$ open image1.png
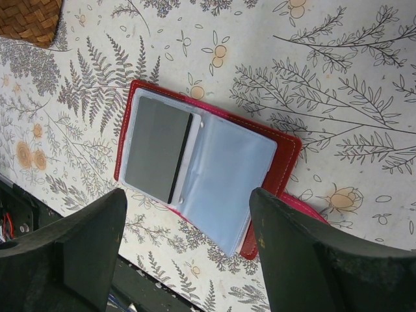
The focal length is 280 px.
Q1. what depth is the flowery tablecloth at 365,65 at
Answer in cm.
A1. 17.3

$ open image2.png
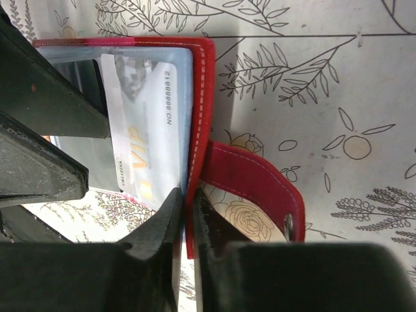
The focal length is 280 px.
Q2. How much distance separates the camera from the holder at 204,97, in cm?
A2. 12.2

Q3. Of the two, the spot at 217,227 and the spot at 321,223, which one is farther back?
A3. spot at 321,223

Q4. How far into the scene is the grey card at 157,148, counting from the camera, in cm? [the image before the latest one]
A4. 24.4

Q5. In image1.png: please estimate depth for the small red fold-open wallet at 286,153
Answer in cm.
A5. 19.5

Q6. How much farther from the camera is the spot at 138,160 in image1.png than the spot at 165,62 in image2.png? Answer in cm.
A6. 13.2

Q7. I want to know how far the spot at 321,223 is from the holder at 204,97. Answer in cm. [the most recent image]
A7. 7.5

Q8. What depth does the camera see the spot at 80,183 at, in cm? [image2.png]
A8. 11.4

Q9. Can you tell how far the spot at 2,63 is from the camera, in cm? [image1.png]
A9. 36.7

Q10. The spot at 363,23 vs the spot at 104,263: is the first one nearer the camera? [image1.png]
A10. no

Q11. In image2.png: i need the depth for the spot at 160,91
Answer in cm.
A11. 13.1

